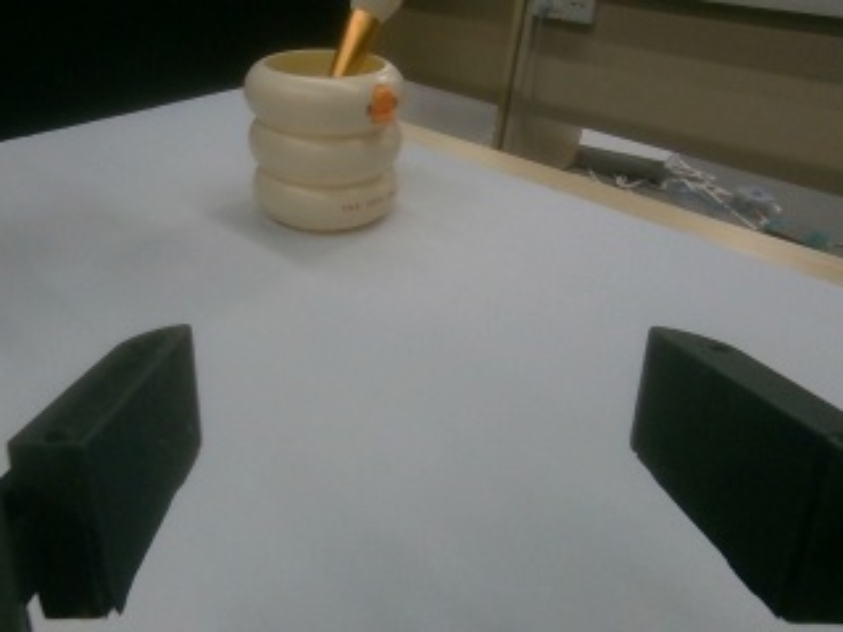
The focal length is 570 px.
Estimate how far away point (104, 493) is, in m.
0.067
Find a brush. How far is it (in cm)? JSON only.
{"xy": [362, 35], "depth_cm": 36.7}
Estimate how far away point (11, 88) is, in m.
0.612
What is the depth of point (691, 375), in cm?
8.6
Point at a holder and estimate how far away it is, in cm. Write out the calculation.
Location: (327, 140)
Edges: (248, 140), (399, 140)
Span in the image = 399 − 248 = 151 px
True span ≈ 9.8 cm
Distance = focal length × true span / span in the image = 570 × 9.8 / 151 = 37.0 cm
